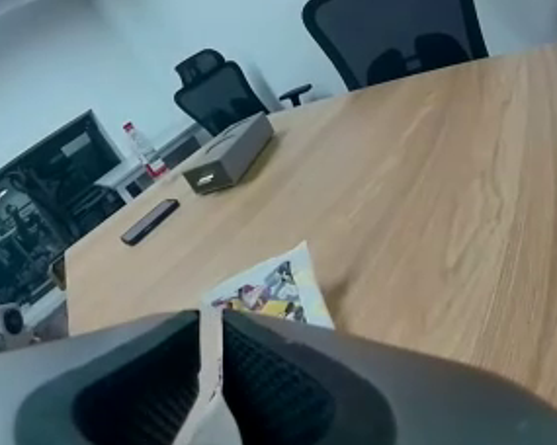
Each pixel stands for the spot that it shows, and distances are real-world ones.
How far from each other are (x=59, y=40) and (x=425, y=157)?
3.064 metres

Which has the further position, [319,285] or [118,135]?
[118,135]

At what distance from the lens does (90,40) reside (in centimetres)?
205.8

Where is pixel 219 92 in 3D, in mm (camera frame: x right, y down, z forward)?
(-345, -806, 1691)

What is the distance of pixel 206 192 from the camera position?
2.032 ft

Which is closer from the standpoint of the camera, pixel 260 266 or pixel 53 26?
pixel 260 266

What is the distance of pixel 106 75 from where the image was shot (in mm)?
2238

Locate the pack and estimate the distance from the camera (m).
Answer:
(270, 285), 0.251 m

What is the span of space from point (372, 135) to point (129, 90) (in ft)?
8.964

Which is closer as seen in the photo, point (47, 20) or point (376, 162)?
point (376, 162)

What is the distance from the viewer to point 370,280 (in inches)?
10.25

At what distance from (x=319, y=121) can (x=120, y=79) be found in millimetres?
2567

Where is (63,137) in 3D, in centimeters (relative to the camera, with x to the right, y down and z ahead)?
(-194.4, -73.5, 215.1)

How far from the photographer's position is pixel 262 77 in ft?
6.153

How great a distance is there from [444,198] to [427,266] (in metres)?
0.088

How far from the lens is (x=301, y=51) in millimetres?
1568

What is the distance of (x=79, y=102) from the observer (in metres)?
2.143

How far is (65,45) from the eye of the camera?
1.929m
